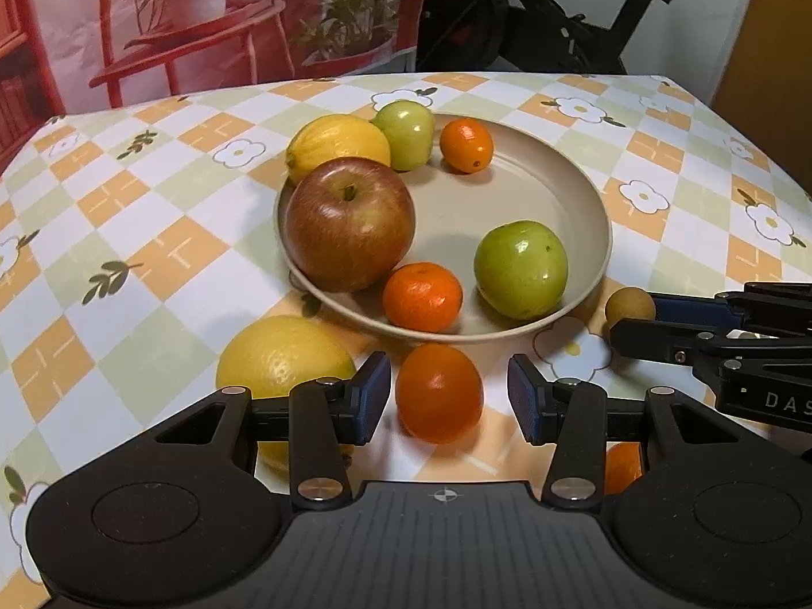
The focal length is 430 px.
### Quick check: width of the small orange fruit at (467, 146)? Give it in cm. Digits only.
3.7

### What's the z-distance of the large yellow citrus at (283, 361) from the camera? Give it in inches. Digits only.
5.4

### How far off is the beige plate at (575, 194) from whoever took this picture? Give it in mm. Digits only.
274

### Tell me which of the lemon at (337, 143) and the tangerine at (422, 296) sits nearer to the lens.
tangerine

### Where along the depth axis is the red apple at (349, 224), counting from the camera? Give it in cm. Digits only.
18.2

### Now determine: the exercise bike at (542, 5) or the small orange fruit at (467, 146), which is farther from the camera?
exercise bike

